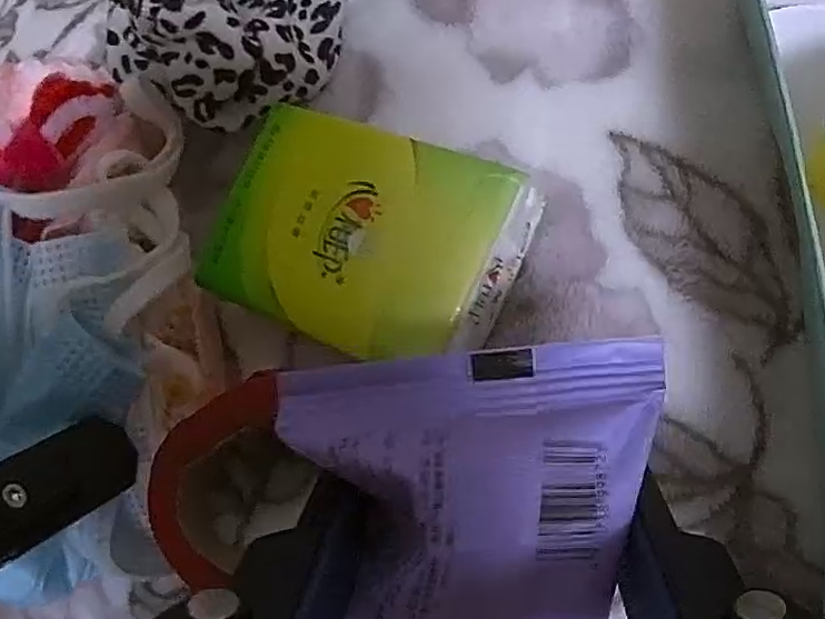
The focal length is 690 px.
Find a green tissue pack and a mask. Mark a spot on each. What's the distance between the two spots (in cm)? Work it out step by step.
Green tissue pack: pixel (354, 225), depth ≈ 13.1 cm
Mask: pixel (43, 315), depth ≈ 12.6 cm
Difference in the image plane ≈ 7.2 cm
Depth difference = 13.1 − 12.6 = 0.5 cm
Straight-line distance = √(difference in the image plane² + depth difference²) = √(7.2² + 0.5²) = 7.2 cm
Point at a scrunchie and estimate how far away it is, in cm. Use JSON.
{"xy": [234, 26], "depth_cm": 14.2}
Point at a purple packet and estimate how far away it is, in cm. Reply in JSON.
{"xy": [477, 535], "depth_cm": 9.9}
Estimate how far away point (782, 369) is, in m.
0.125
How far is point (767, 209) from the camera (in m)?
0.133
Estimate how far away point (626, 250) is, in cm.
13.9
